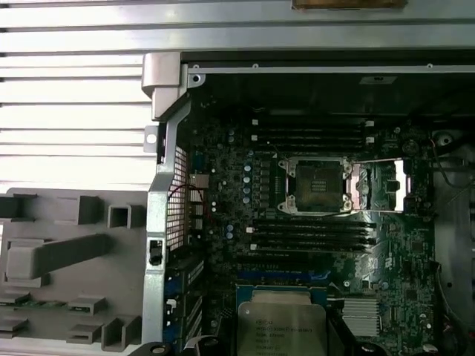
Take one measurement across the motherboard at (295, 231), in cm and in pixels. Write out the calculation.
Real size ≈ 29.8 cm
Edge pixels: (189, 235), (433, 227)
Apparent size = √((433 - 189)² + (235 - 227)²) = 244 px
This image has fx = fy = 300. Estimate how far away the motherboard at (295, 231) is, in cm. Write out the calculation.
Depth = focal length · real size / apparent size = 300 · 29.8 / 244 = 36.6 cm
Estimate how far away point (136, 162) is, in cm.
41.1
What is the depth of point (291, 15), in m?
0.407
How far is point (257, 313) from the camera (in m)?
0.150
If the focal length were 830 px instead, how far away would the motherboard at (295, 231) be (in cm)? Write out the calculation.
Depth = focal length · real size / apparent size = 830 · 29.8 / 244 = 101.4 cm
